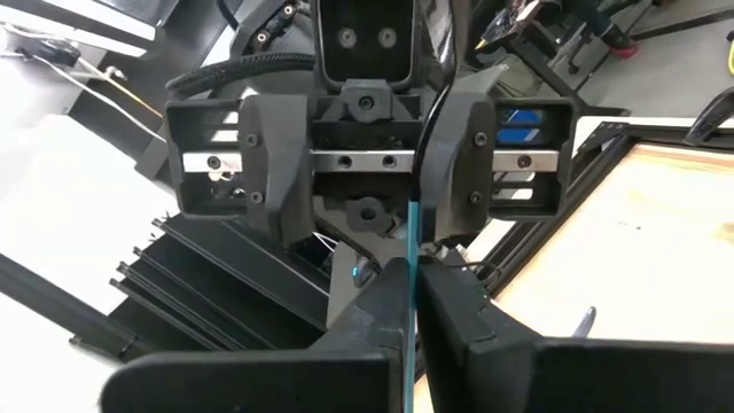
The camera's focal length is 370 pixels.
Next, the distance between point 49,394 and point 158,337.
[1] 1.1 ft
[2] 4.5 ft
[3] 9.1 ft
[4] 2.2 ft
[4] 2.2 ft

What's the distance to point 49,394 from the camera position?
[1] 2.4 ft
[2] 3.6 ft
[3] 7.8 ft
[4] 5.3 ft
[3] 7.8 ft

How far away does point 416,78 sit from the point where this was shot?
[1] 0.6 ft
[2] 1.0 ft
[1] 0.6 ft

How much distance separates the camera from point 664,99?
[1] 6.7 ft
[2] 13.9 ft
[1] 6.7 ft

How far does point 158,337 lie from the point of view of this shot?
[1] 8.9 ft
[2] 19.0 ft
[1] 8.9 ft

